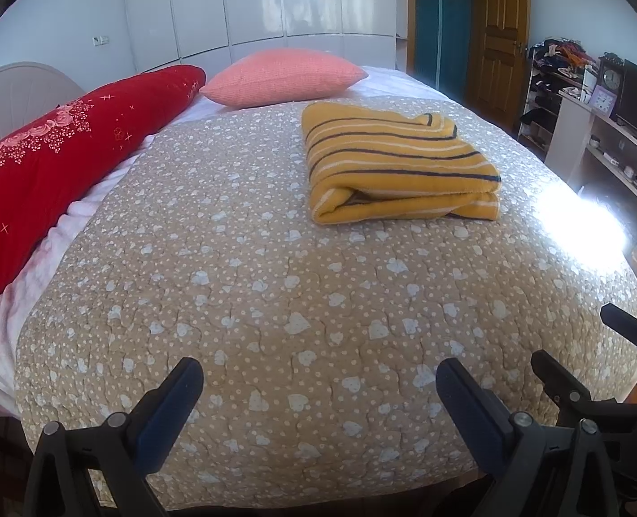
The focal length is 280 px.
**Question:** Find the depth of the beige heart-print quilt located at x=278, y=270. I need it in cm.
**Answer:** 23.9 centimetres

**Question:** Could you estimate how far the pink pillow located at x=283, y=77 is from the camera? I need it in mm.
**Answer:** 585 millimetres

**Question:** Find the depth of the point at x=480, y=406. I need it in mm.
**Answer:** 68 millimetres

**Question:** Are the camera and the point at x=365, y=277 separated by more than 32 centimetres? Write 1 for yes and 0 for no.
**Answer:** 0

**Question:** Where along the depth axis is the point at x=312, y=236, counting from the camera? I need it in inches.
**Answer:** 10.6 inches

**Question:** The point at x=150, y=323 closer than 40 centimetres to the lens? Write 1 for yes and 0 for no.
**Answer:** 1

